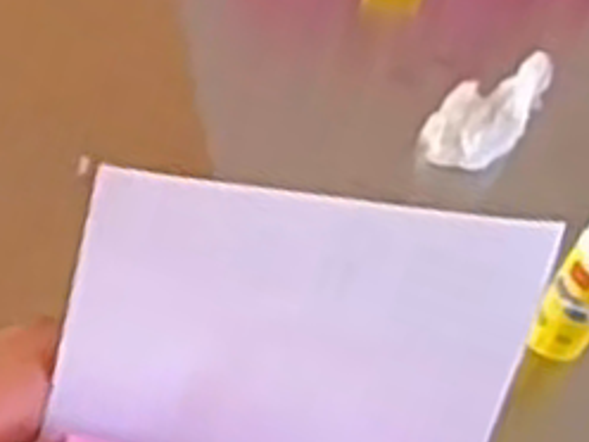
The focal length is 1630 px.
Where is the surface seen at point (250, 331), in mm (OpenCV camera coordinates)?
(-7, 18, 268)

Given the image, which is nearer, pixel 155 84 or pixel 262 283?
pixel 262 283

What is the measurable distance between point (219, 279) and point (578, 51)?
77.0 cm

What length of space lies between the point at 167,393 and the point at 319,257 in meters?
0.035

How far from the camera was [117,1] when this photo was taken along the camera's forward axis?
85.2 centimetres

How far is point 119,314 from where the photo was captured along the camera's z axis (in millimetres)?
262

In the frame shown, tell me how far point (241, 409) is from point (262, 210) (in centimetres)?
3.8

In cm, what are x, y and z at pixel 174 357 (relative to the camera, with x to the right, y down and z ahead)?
(-2.0, 2.3, 26.8)

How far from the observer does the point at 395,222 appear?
0.262 meters

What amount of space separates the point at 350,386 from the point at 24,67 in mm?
571

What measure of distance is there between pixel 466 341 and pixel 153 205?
0.060 metres

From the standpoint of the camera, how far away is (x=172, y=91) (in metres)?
0.826

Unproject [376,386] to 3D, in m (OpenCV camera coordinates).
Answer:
(0.014, 0.028, 0.277)

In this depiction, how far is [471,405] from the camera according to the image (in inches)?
11.14

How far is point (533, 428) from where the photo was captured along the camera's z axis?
2.711ft

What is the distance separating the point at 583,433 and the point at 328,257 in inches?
22.72

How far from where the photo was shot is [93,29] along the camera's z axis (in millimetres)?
838

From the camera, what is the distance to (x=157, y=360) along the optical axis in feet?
0.877

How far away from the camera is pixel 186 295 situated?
0.263 meters
